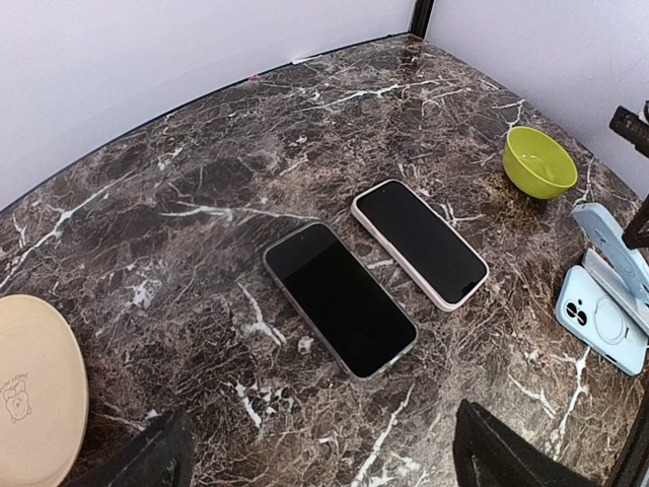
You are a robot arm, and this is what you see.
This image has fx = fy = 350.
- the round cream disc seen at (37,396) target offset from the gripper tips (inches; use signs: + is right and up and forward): [-10.2, -5.2, +3.4]
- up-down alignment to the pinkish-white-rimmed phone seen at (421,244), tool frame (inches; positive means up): -1.9
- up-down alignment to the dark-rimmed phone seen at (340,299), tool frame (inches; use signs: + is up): -3.1
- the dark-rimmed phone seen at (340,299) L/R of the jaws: right
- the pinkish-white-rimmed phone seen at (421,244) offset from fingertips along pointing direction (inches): 9.6
